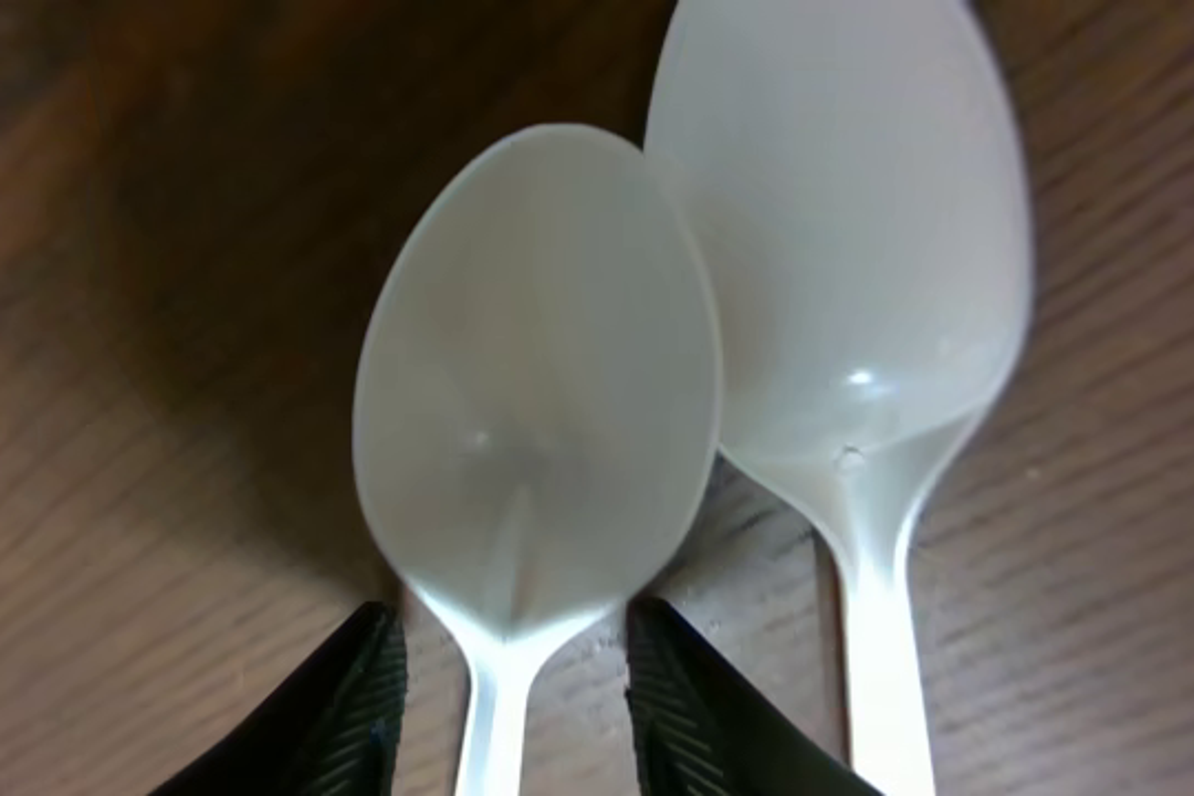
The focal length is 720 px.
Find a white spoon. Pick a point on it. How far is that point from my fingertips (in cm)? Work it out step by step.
Where the fingertips would meet: pixel (502, 658), depth ≈ 9.5 cm
White spoon: pixel (538, 396), depth ≈ 8.0 cm
Forward = object depth - fingertip depth = 8.0 - 9.5 = -1.5 cm
Right of the fingertips ≈ 0.4 cm
Down from the fingertips ≈ -3.5 cm
Straight-line distance = √(forward² + right² + down²) = √((-1.5)² + 0.4² + (-3.5)²) = 3.8 cm
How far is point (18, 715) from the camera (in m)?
0.112
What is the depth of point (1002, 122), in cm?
6.9
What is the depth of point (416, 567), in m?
0.092
